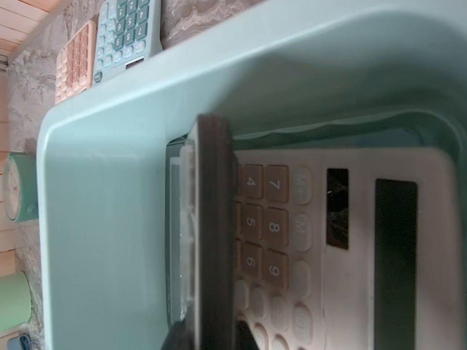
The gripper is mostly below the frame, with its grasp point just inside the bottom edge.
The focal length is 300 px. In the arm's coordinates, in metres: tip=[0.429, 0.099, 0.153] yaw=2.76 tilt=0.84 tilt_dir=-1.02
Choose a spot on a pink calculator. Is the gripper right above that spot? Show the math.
Pink calculator: pixel (333, 249)
Going straight down, the gripper lands at: (306, 277)
Gap right in the picture ~ 0.013 m
Gap up in the picture ~ 0.015 m
Picture right, in the arm's axes = (cos(yaw), sin(yaw)) = (cos(2.76), sin(2.76)) = (-0.928, 0.372)
Picture up, in the arm's axes = (-sin(yaw), cos(yaw)) = (-0.372, -0.928)
Move = gap right * picture right + gap up * picture up = 0.013 * (-0.928, 0.372) + 0.015 * (-0.372, -0.928) = (-0.018, -0.009) m
Goal = tip + move = (0.429, 0.099) + (-0.018, -0.009) = (0.411, 0.090) m
Length of the move = sqrt((-0.018)**2 + (-0.009)**2) = 0.02012 m
Lined up (within 0.02 m)? 0.02012 >= 0.02, so no
